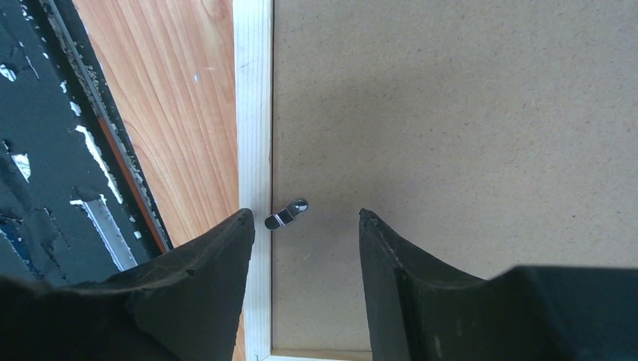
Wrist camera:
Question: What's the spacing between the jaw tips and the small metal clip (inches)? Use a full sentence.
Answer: The Euclidean distance from the gripper fingertips to the small metal clip is 0.8 inches.

